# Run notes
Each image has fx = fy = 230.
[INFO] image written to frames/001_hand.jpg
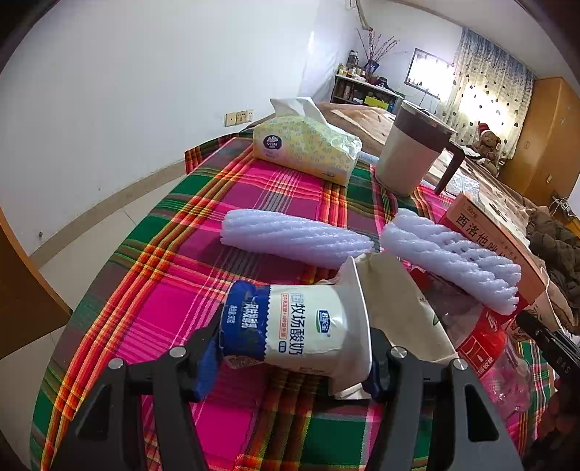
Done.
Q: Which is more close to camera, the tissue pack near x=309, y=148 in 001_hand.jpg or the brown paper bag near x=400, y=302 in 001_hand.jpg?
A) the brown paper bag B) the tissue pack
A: A
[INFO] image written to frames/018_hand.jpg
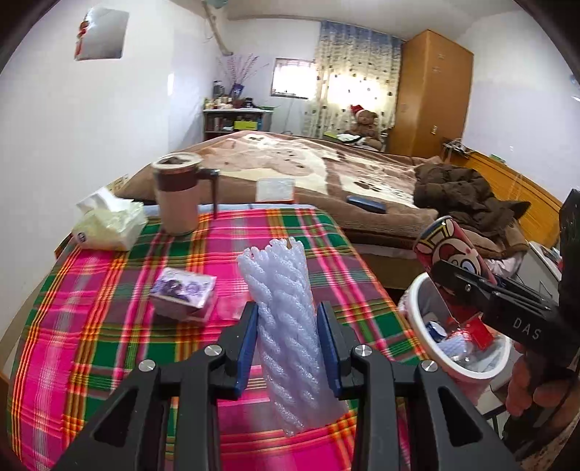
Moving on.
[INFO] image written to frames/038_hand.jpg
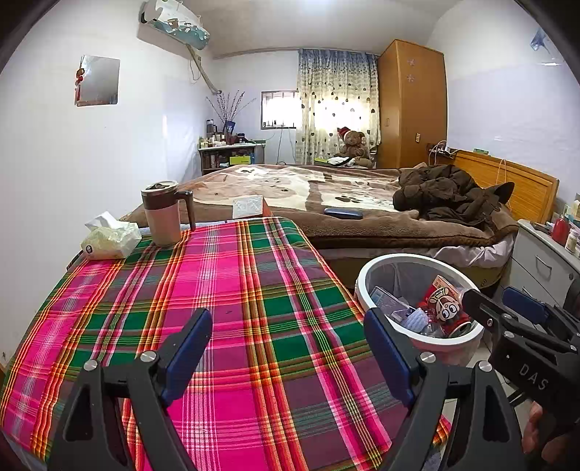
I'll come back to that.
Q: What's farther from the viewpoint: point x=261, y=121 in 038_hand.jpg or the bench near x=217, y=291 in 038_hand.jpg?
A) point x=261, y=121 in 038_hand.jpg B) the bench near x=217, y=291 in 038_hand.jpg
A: A
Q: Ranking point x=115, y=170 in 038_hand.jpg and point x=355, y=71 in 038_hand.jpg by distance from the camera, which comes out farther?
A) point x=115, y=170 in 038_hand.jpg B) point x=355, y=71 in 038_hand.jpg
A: B
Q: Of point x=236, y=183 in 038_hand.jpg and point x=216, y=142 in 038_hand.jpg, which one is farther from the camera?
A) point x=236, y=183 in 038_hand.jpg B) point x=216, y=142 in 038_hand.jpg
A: B
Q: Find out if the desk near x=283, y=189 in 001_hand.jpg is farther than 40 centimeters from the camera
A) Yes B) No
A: B
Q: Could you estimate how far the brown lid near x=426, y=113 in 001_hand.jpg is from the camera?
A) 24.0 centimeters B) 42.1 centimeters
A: A
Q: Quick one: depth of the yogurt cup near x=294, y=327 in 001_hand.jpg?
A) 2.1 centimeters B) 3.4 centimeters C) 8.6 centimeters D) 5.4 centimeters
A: C
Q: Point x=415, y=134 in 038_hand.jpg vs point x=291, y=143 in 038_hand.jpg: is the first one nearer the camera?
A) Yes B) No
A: A
